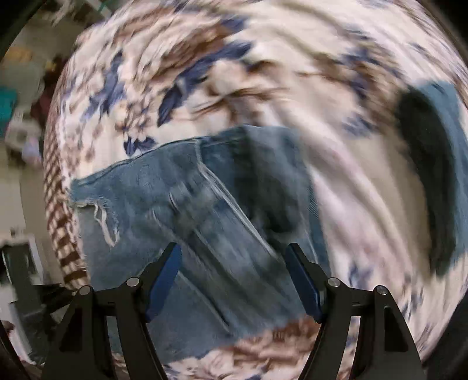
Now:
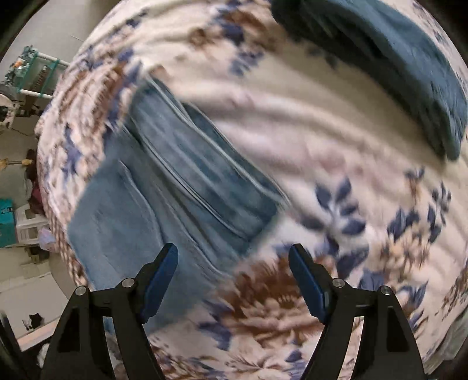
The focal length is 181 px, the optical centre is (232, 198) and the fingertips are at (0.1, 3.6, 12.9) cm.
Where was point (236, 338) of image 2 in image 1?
[216, 352]
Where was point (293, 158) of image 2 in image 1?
[351, 234]
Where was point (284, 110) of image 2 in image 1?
[368, 195]
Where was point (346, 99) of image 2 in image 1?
[403, 204]
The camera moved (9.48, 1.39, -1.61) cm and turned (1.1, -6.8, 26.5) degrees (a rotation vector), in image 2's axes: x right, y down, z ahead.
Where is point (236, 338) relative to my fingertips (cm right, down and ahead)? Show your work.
In image 1: (216, 352)
Lens distortion: too large to triangulate
Depth ≈ 19.8 cm
Right of the camera ≈ 0.6 cm
Down from the camera ≈ 19.6 cm
From the fingertips = (right, down, depth) - fingertips = (0.6, 19.6, 19.8) - (0.1, 3.6, 12.9) = (0.5, 16.0, 6.9) cm
If I closed now, would that point be between the fingertips? no
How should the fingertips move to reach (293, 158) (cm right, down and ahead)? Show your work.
In image 1: (351, 234)
Lens distortion: too large to triangulate
Depth ≈ 16.3 cm
Right of the camera ≈ 5.9 cm
Down from the camera ≈ -3.8 cm
From the fingertips = (right, down, depth) - fingertips = (5.9, -3.8, 16.3) - (0.1, 3.6, 12.9) = (5.8, -7.4, 3.4) cm
If I closed now, would that point be between the fingertips? no
